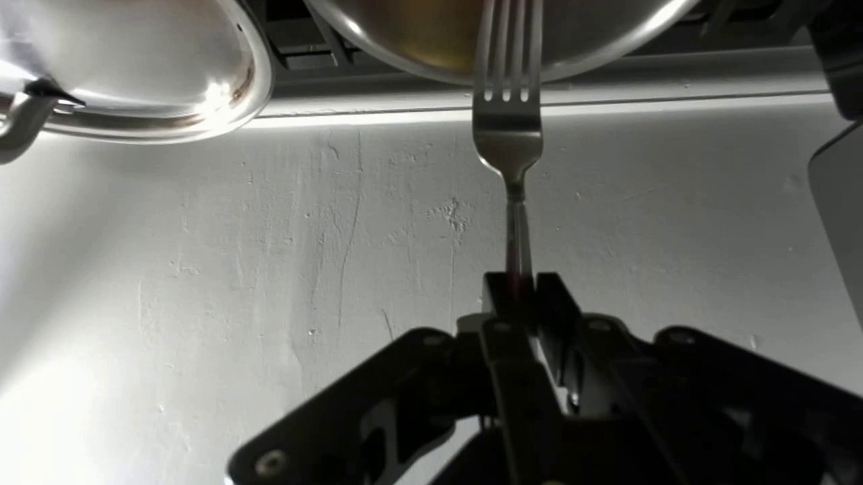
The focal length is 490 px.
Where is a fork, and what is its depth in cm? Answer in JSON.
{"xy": [508, 123], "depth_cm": 18.0}
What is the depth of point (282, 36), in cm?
35.7
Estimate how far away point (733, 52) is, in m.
0.422
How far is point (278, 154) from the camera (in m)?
0.484
